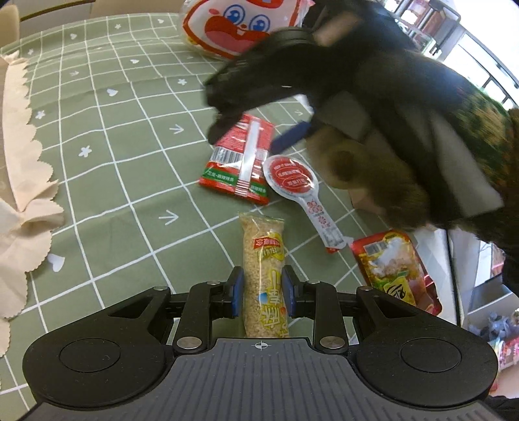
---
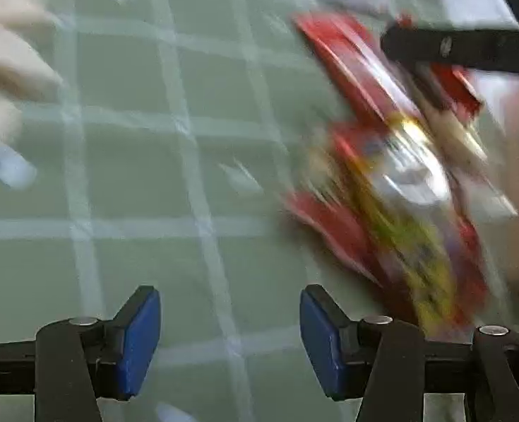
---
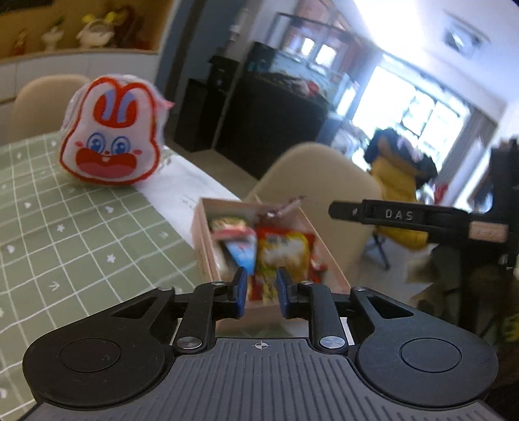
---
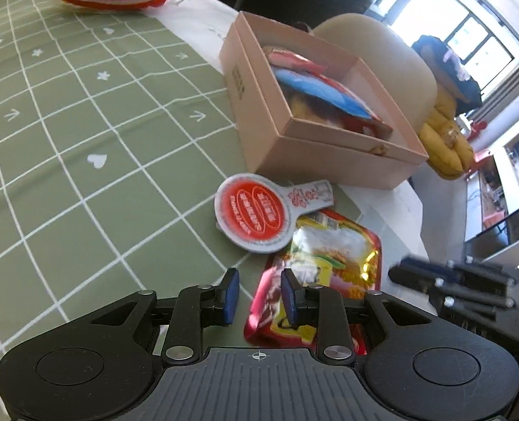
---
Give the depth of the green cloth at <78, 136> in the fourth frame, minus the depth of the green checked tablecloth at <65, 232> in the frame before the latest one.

-121 millimetres

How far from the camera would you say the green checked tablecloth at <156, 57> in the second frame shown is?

231 millimetres

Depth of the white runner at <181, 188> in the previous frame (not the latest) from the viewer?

488 millimetres

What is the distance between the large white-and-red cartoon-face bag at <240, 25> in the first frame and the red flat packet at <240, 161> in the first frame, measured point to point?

278 millimetres

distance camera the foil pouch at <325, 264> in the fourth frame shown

188 millimetres

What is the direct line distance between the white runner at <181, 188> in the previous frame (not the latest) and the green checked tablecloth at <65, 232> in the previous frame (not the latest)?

258 millimetres

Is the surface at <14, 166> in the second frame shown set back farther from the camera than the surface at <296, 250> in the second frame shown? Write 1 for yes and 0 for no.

0

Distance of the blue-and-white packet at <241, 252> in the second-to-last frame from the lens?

346 millimetres

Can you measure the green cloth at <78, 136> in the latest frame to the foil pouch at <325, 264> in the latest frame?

213 millimetres

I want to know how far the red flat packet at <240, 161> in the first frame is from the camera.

232 millimetres

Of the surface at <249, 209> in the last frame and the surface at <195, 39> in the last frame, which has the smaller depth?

the surface at <249, 209> in the last frame

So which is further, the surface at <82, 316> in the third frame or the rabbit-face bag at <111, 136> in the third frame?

the rabbit-face bag at <111, 136> in the third frame

